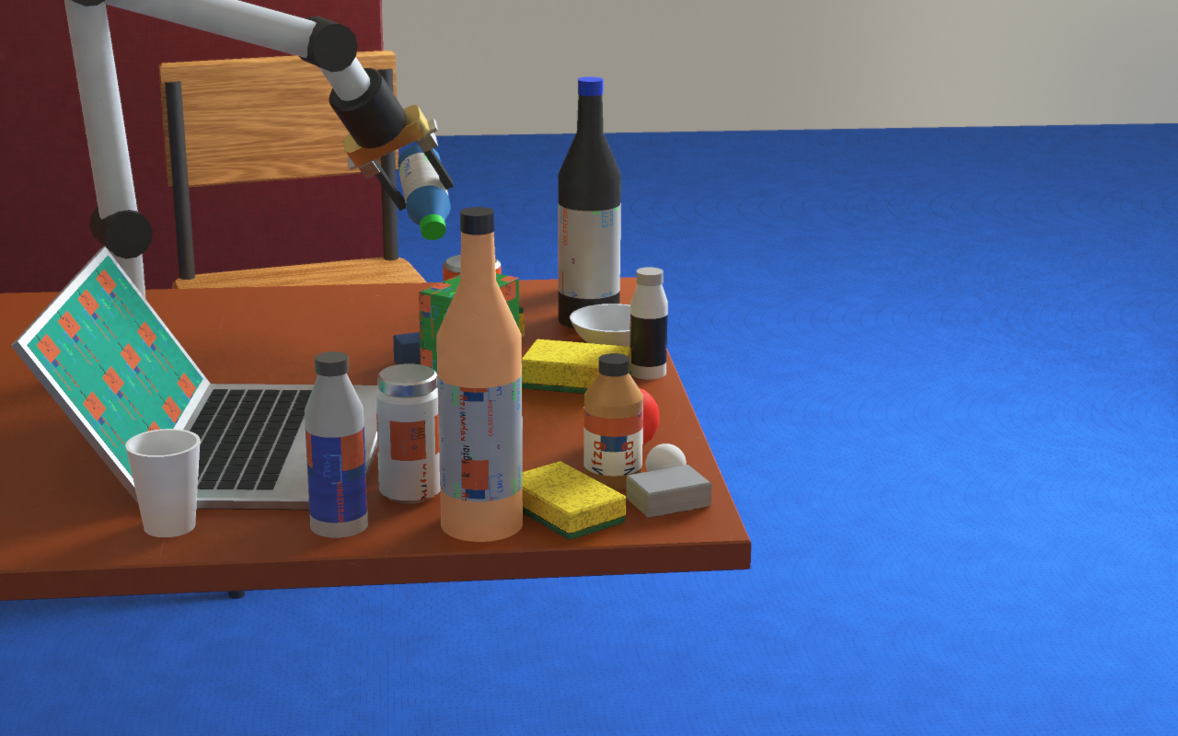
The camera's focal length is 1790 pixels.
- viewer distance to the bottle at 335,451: 1.6 m
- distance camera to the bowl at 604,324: 2.2 m
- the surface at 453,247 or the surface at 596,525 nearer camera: the surface at 596,525
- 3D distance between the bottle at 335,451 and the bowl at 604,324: 0.6 m
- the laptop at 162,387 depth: 1.9 m
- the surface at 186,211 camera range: 3.2 m
